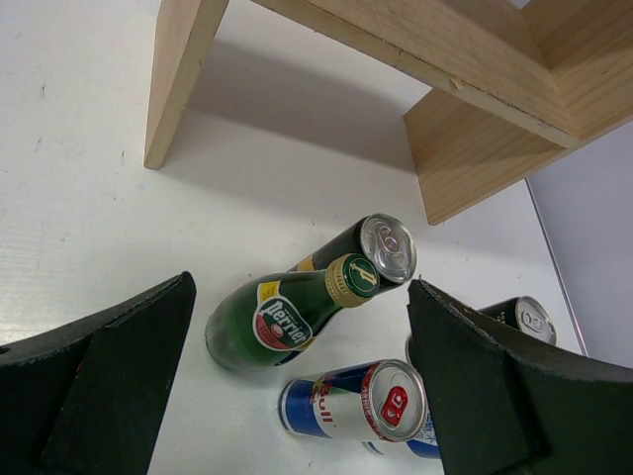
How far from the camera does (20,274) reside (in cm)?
28.3

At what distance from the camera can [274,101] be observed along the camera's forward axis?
0.49m

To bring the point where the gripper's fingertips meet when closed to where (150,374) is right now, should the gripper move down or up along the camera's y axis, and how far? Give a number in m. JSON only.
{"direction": "down", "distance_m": 0.022}

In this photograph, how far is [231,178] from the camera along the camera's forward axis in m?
0.41

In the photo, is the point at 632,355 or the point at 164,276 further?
the point at 632,355

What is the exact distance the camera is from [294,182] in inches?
17.98

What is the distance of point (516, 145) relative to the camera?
45.7cm

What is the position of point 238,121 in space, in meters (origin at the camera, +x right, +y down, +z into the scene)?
(-0.088, -0.138, 0.448)

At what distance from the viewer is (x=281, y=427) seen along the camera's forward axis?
1.122 feet

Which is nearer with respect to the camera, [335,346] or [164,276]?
[164,276]

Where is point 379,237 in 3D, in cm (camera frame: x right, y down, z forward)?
(4.7, -0.2, 28.6)

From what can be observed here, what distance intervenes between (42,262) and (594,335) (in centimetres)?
86.2

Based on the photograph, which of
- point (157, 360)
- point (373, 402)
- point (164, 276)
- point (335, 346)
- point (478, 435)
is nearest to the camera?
point (478, 435)

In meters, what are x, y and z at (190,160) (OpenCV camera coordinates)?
(-0.128, -0.081, 0.395)

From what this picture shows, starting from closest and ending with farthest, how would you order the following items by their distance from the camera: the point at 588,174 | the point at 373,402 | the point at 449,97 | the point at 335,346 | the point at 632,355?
the point at 373,402, the point at 335,346, the point at 449,97, the point at 632,355, the point at 588,174

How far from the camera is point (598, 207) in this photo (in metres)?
0.74

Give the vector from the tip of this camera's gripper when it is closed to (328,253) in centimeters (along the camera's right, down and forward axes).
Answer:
(1.7, -0.7, 15.7)

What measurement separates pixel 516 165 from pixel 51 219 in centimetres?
48.0

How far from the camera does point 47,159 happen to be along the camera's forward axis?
0.32 m

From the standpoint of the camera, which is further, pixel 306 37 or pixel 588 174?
pixel 588 174

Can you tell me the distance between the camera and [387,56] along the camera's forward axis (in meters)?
0.27

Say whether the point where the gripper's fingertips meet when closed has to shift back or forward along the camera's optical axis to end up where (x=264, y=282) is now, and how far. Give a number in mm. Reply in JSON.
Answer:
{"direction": "forward", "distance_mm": 118}

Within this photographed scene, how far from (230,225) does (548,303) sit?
1.860 ft

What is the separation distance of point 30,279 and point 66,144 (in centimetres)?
12.4

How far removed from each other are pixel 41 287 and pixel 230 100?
0.924ft

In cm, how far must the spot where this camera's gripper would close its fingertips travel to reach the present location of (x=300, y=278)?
9.5

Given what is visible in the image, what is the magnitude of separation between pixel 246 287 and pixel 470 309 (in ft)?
0.65
